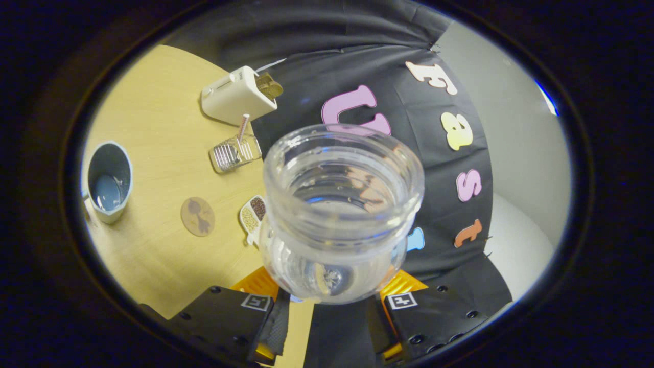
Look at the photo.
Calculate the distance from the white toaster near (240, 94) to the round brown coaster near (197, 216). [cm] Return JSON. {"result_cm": 33.5}
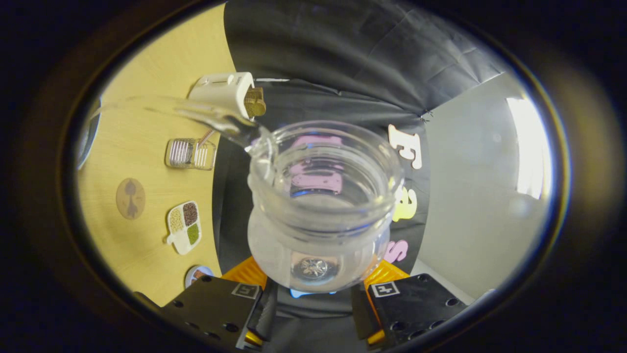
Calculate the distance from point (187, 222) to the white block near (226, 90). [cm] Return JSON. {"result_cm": 41.2}
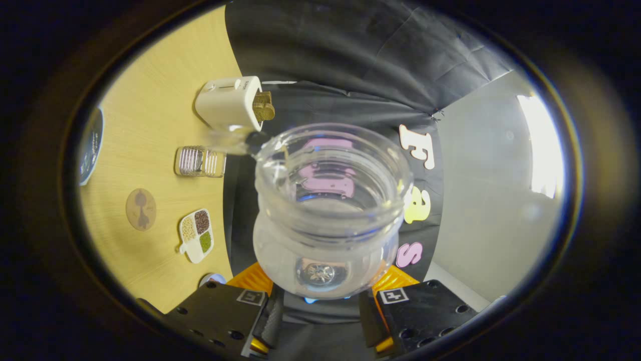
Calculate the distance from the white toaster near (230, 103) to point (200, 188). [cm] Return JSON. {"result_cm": 28.2}
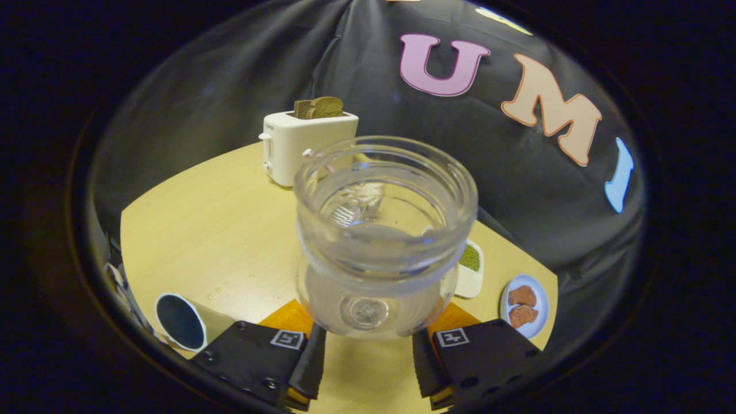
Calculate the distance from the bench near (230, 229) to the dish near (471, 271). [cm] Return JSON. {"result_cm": 44.9}
